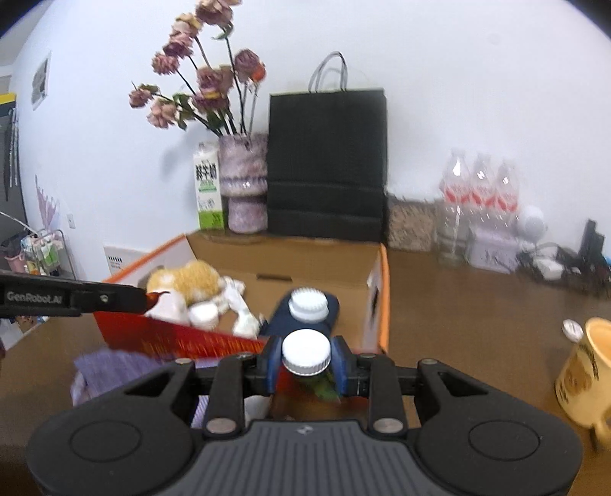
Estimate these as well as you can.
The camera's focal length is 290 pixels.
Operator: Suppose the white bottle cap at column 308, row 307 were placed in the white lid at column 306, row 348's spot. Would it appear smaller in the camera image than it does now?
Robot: no
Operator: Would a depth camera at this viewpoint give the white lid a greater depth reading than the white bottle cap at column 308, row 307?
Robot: no
